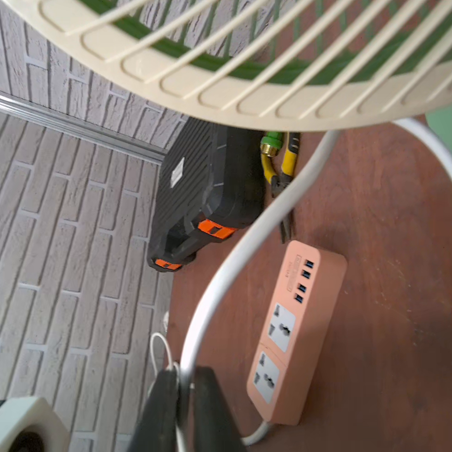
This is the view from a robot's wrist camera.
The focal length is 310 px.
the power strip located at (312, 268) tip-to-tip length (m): 0.158
